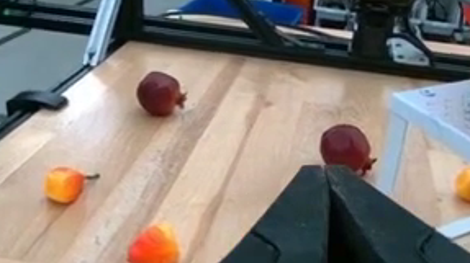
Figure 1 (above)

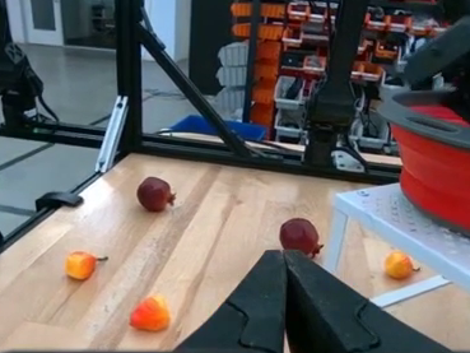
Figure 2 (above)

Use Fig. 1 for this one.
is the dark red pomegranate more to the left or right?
left
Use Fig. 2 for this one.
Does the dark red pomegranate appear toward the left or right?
left
